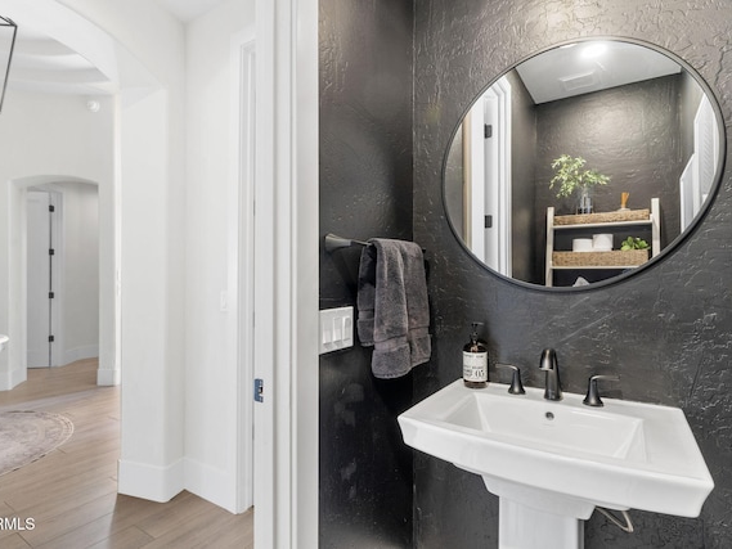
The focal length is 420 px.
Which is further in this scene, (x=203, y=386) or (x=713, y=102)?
(x=203, y=386)

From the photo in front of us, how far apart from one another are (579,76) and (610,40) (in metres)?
0.12

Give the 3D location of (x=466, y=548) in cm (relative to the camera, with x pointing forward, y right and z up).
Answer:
(149, 35, -97)

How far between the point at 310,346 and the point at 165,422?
1520 mm

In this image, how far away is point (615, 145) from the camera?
133 cm

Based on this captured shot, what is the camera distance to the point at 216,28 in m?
2.15

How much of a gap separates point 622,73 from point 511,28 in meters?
0.39

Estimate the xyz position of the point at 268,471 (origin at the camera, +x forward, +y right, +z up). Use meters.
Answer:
(1.07, -0.25, -0.51)

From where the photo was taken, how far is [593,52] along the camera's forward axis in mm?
1344

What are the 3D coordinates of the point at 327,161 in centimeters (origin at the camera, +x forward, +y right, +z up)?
(118, -11, 32)

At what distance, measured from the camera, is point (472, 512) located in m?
1.49

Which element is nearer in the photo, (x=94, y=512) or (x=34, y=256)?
(x=94, y=512)

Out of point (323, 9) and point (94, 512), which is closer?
point (323, 9)

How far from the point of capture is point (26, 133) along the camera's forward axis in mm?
4273

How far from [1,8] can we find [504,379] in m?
2.61

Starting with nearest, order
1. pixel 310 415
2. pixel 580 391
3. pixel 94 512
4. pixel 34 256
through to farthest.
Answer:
pixel 310 415 → pixel 580 391 → pixel 94 512 → pixel 34 256

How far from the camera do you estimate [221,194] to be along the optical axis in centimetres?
215

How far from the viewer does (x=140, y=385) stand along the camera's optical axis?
7.35 feet

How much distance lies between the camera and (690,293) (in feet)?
3.97

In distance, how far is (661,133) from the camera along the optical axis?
4.17ft

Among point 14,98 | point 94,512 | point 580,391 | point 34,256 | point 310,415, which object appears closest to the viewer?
point 310,415

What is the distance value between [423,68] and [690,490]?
149 centimetres

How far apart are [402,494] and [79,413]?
3336 millimetres
